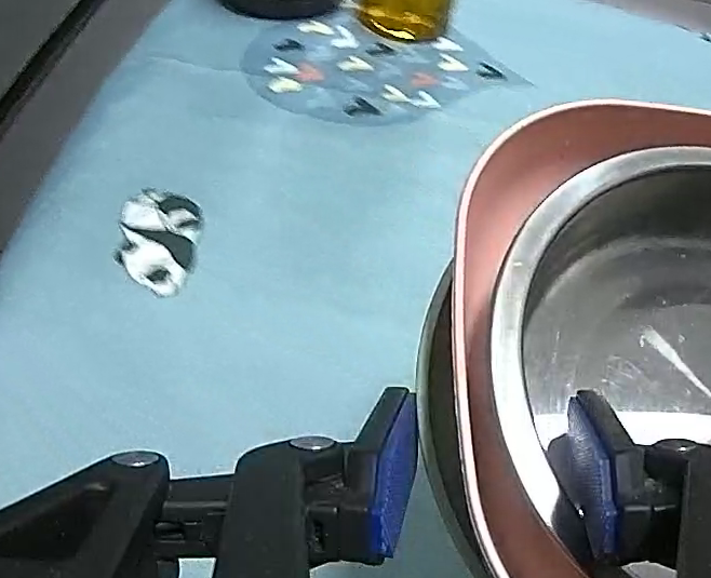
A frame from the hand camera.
| pixel (265, 330) range from camera | 29 centimetres |
| which farther pixel (470, 391) vs pixel (647, 232) | Pixel (647, 232) |
| camera range to pixel (5, 203) | 54 centimetres |
| deeper object, pixel (285, 394) vs pixel (525, 493) | Pixel (285, 394) |
| distance from camera to pixel (385, 144) | 37 centimetres |
